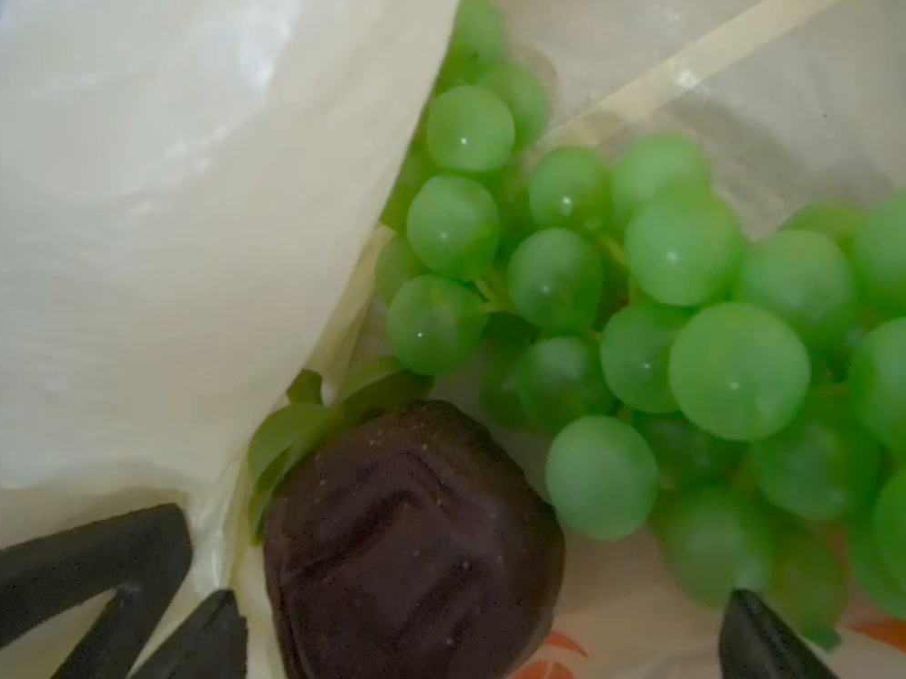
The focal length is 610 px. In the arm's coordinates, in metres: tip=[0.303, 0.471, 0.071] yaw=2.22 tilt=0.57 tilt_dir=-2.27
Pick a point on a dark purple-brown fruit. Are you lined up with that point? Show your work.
Dark purple-brown fruit: at (410, 589)
Where the gripper would land: (485, 615)
Offset right in the picture ≈ -0.012 m
Offset up in the picture ≈ 0.003 m
Picture right, in the arm's axes = (cos(yaw), sin(yaw)) = (cos(2.22), sin(2.22)) = (-0.605, 0.797)
Picture up, in the arm's axes = (-sin(yaw), cos(yaw)) = (-0.797, -0.605)
Move = offset right × picture right + offset up × picture up = -0.012 × (-0.605, 0.797) + 0.003 × (-0.797, -0.605) = (0.005, -0.011) m
Target = tip + move = (0.303, 0.471) + (0.005, -0.011) = (0.308, 0.460) m
Length of the move = √(0.005² + (-0.011)²) = 0.012 m
Lined up (within 0.02 m)? 0.012 < 0.02, so yes
